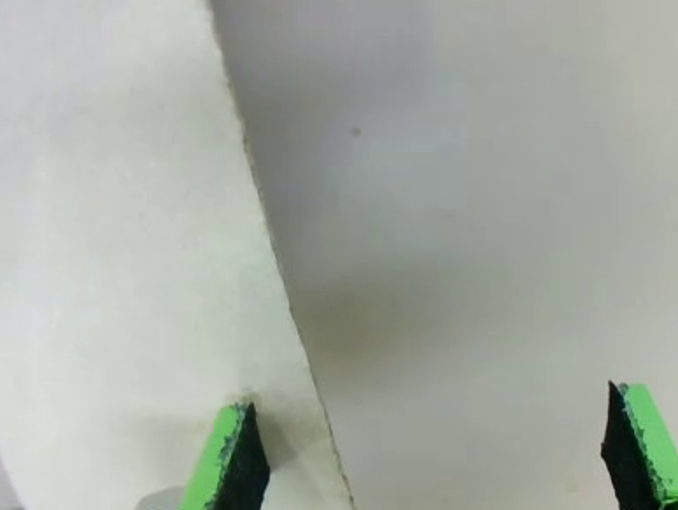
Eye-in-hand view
Okay, the point at [510, 242] versus the point at [156, 70]: which one's closer to the camera?
Answer: the point at [156, 70]
How far is the point at [444, 163] from me, looking through this camera (inches)?
Answer: 12.0 in
In this picture, how far from the camera is the point at [305, 335] (inches)?
Answer: 11.9 in
Is it the point at [370, 128] or the point at [156, 83] that's farther from the camera?
Answer: the point at [370, 128]
